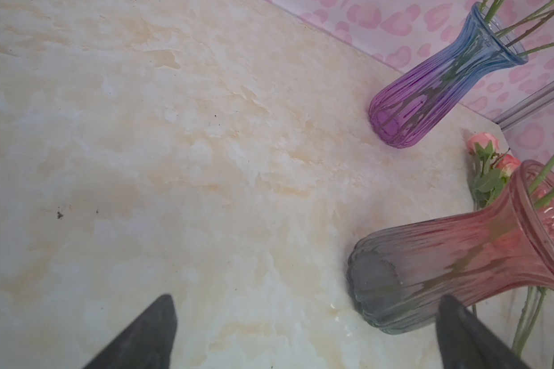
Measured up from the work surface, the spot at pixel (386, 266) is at 2.4 inches.
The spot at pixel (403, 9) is 3.9 inches above the work surface.
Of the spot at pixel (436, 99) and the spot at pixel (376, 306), the spot at pixel (376, 306) is lower.
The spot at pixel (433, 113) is 3.5 inches above the work surface.
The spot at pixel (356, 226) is 0.0 inches above the work surface.
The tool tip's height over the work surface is 8.2 inches.
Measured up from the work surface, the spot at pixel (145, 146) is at 0.0 inches.
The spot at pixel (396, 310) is 2.2 inches above the work surface.
